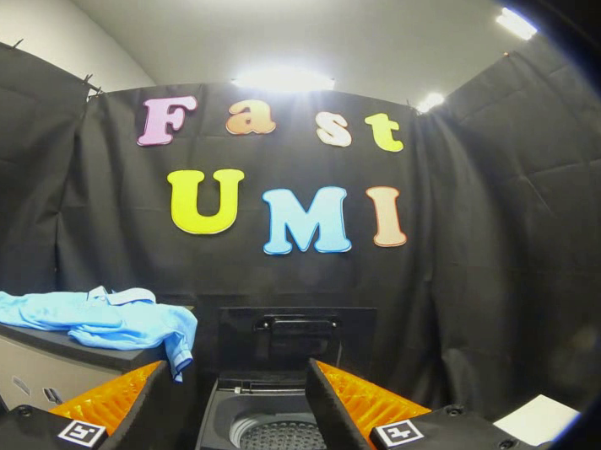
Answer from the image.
<question>Give the depth of pixel (397, 201) relative to the camera.</question>
<answer>Around 47.2 in</answer>
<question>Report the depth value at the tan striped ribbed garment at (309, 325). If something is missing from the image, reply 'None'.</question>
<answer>None</answer>
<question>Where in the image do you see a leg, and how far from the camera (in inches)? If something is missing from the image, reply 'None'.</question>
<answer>None</answer>
<question>How far away from the viewer does pixel (462, 305) sit?</question>
<answer>Around 35.6 in</answer>
<question>Does the camera see the light blue garment at (102, 320) at a greater distance than pixel (332, 150)? Reply YES or NO. If something is missing from the image, reply 'None'.</question>
<answer>NO</answer>
